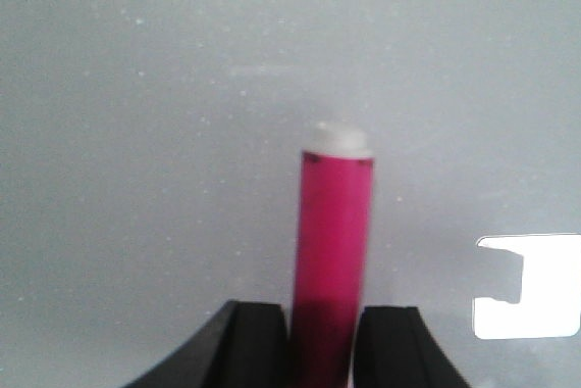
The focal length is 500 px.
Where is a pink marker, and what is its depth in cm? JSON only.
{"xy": [338, 162], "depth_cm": 9.5}
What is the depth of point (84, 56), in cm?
14.5
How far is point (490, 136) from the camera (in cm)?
15.0
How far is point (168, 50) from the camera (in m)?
0.144
